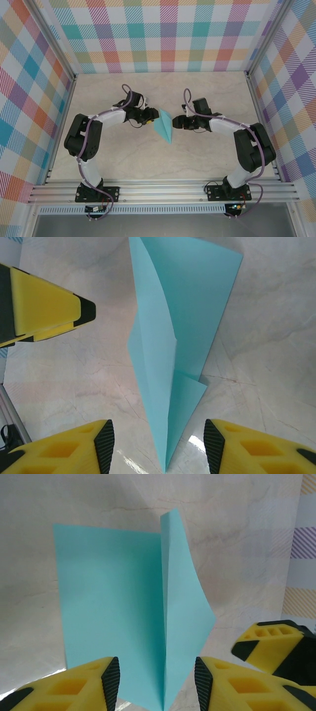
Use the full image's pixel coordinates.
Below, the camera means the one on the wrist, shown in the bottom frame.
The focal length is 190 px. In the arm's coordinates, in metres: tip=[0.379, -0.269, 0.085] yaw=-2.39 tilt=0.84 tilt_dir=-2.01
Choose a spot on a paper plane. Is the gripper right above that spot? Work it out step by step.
Paper plane: pixel (113, 597)
Spot straight below the gripper: (91, 633)
Error right in the image ≈ 0.018 m
Error up in the image ≈ 0.023 m
Image right, in the arm's axes = (cos(yaw), sin(yaw)) = (cos(-2.39), sin(-2.39)) = (-0.731, -0.683)
Image up, in the arm's axes = (-sin(yaw), cos(yaw)) = (0.683, -0.731)
Move = error right * image right + error up * image up = 0.018 * (-0.731, -0.683) + 0.023 * (0.683, -0.731) = (0.003, -0.029) m
Goal = tip + move = (0.379, -0.269) + (0.003, -0.029) = (0.382, -0.298) m
Length of the move = sqrt(0.003^2 + (-0.029)^2) = 0.029 m
Lined up (within 0.02 m)? 0.029 >= 0.02, so no
